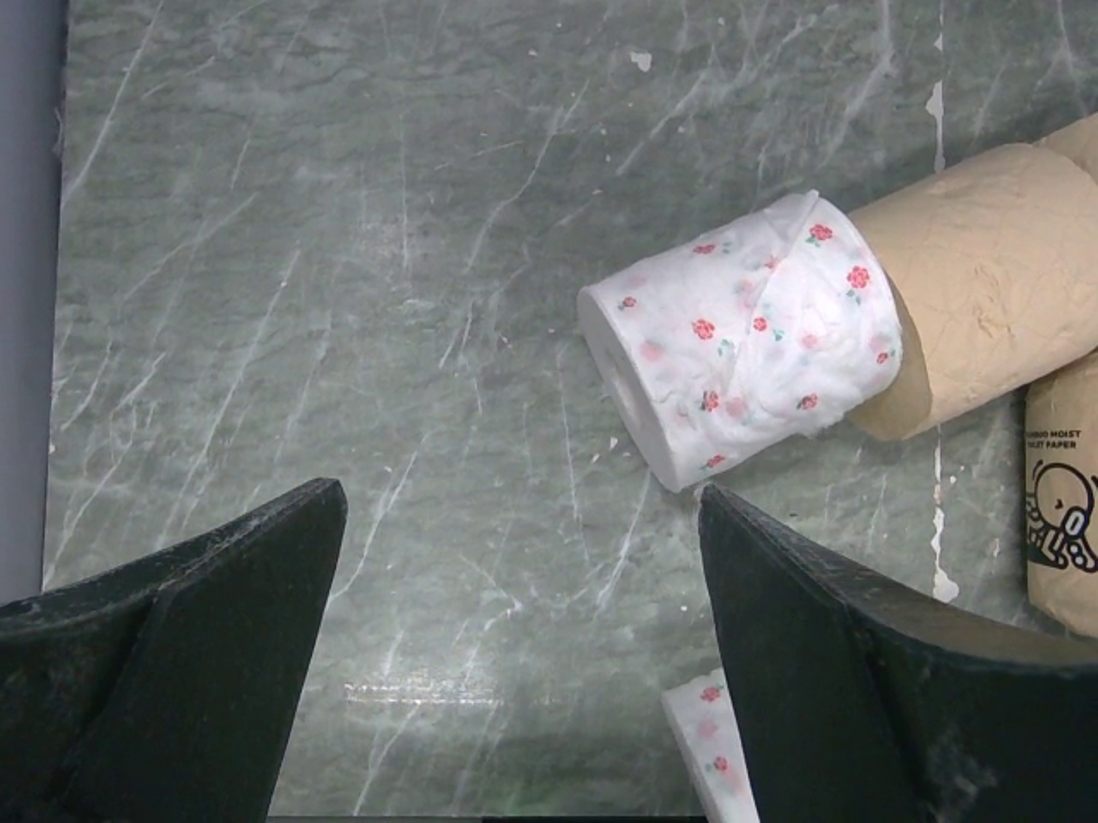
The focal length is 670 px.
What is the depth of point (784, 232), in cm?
28.5
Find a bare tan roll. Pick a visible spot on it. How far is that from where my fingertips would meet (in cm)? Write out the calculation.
Where the fingertips would meet: pixel (552, 500), depth ~ 14.9 cm
Bare tan roll: pixel (985, 247), depth ~ 29.0 cm
Forward = object depth - fingertip depth = 29.0 - 14.9 = 14.1 cm
Right of the fingertips ~ 19.0 cm
Down from the fingertips ~ -9.2 cm
Distance = sqrt(forward**2 + right**2 + down**2) = sqrt(14.1**2 + 19.0**2 + (-9.2)**2) = 25.4 cm
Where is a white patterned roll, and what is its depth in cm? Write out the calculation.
Location: (738, 342)
Edges: (614, 397), (884, 277)
Size in pixels = sqrt((884 - 614)**2 + (397 - 277)**2) = 295 px
Physical size ~ 13.5 cm
Distance from the camera = focal length * physical size / size in pixels = 670 * 13.5 / 295 = 30.7 cm
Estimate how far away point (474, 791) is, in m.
0.371
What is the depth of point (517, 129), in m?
0.382
